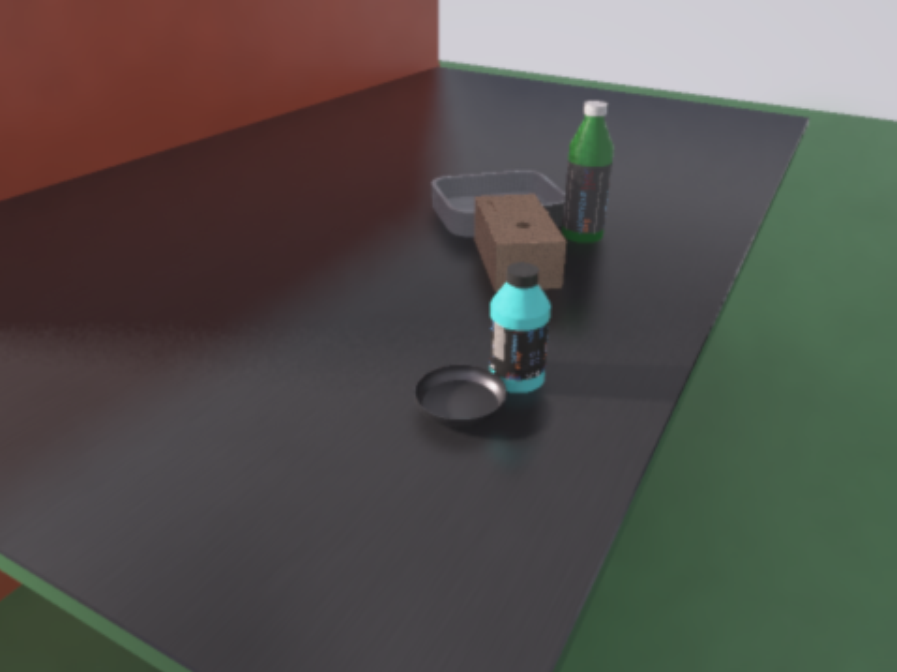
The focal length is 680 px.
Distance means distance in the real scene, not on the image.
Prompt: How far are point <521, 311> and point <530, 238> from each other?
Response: 9.0 inches

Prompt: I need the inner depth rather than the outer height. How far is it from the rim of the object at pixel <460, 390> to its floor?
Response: 0.6 inches

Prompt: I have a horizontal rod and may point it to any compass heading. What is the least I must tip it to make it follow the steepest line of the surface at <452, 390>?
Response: 1 degree

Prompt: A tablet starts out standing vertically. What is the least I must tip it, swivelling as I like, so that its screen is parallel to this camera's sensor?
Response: 32 degrees

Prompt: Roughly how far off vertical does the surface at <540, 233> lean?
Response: 89 degrees

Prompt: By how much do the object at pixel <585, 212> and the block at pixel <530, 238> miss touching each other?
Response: 1.8 inches

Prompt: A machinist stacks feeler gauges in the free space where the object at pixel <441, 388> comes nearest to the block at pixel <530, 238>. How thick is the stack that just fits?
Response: 7.6 inches

